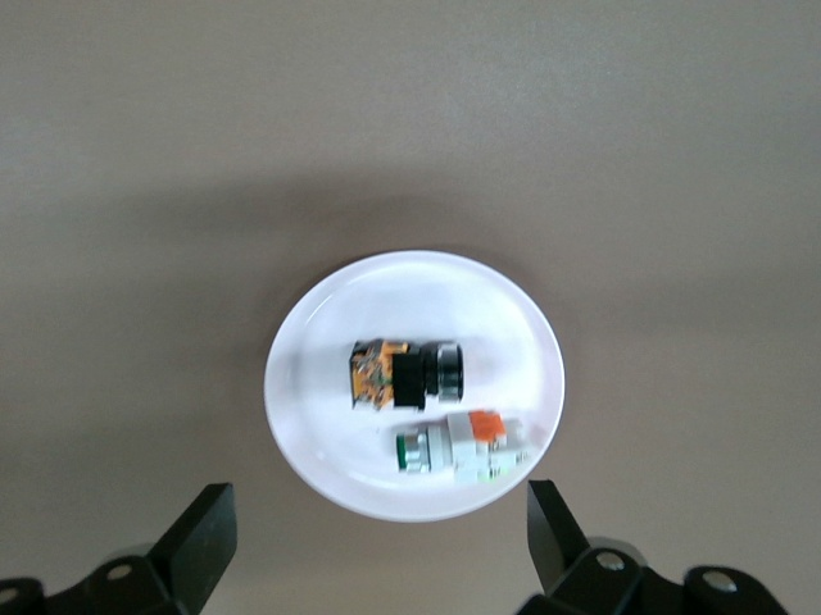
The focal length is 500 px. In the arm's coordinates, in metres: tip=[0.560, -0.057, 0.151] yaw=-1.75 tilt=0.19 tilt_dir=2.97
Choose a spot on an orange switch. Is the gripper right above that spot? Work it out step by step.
Orange switch: pixel (403, 373)
Going straight down, the gripper lands at: (392, 331)
Gap right in the image: about 0.007 m
Gap up in the image: about -0.016 m
Image right, in the arm's axes = (cos(yaw), sin(yaw)) = (cos(-1.75), sin(-1.75)) = (-0.178, -0.984)
Image up, in the arm's axes = (-sin(yaw), cos(yaw)) = (0.984, -0.178)
Move = gap right * image right + gap up * image up = 0.007 * (-0.178, -0.984) + (-0.016) * (0.984, -0.178) = (-0.017, -0.004) m
Target = tip + move = (0.560, -0.057) + (-0.017, -0.004) = (0.543, -0.061) m
Distance to move = sqrt((-0.017)^2 + (-0.004)^2) = 0.017 m
Lined up (within 0.02 m)? 0.017 < 0.02, so yes
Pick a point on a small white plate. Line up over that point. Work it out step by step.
Small white plate: pixel (425, 296)
Going straight down, the gripper lands at: (392, 331)
Gap right in the image: about 0.020 m
Gap up in the image: about 0.023 m
Image right, in the arm's axes = (cos(yaw), sin(yaw)) = (cos(-1.75), sin(-1.75)) = (-0.178, -0.984)
Image up, in the arm's axes = (-sin(yaw), cos(yaw)) = (0.984, -0.178)
Move = gap right * image right + gap up * image up = 0.020 * (-0.178, -0.984) + 0.023 * (0.984, -0.178) = (0.019, -0.024) m
Target = tip + move = (0.560, -0.057) + (0.019, -0.024) = (0.579, -0.081) m
Distance to move = sqrt(0.019^2 + (-0.024)^2) = 0.031 m
Lined up before the move (within 0.02 m)? 0.031 >= 0.02, so no
